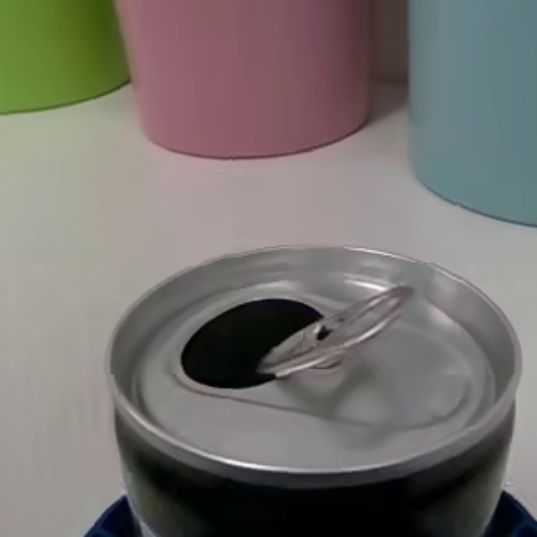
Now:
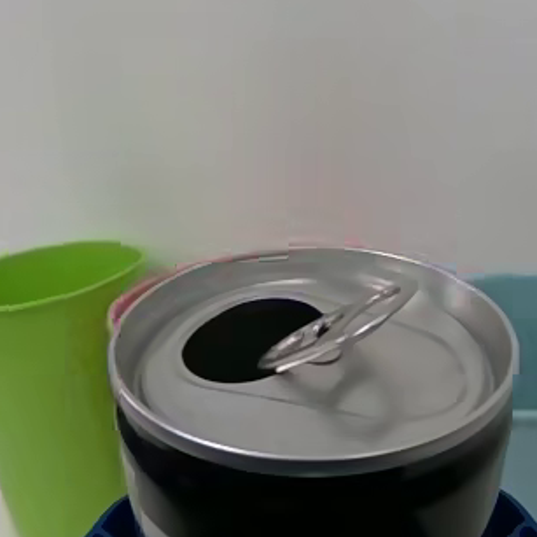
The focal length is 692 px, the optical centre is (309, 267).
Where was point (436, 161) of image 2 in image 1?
out of view
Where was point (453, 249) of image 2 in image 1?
out of view
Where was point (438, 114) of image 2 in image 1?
out of view
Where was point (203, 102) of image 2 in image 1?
out of view
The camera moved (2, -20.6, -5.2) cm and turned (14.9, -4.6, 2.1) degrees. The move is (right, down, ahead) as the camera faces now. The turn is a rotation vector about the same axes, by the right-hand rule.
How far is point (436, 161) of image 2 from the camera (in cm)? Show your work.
In image 1: out of view, so can't triangulate
Estimated depth ≈ 43.5 cm
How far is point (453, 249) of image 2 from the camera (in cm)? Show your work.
In image 1: out of view, so can't triangulate
Estimated depth ≈ 44.8 cm
